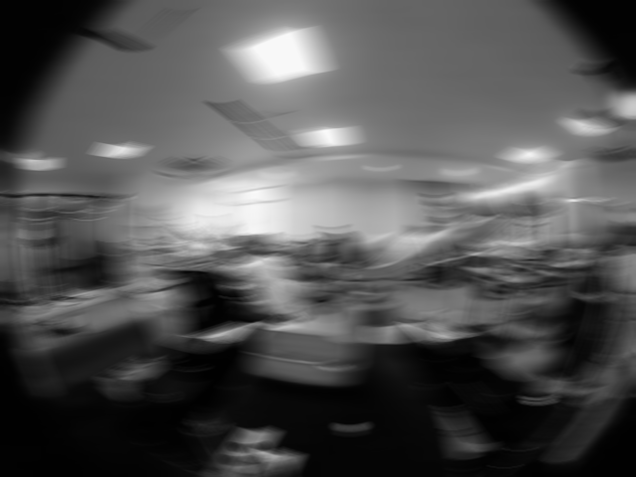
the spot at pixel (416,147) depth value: 315 cm.
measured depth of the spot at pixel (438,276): 446 cm.
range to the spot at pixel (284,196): 546 cm.
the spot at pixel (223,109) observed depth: 183 cm.
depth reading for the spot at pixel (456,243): 61 cm.
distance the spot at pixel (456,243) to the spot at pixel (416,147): 329 cm.
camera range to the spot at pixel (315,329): 242 cm.
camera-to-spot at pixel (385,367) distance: 54 cm.
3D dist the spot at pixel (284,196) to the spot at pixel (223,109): 363 cm.
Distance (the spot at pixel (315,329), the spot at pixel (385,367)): 201 cm.
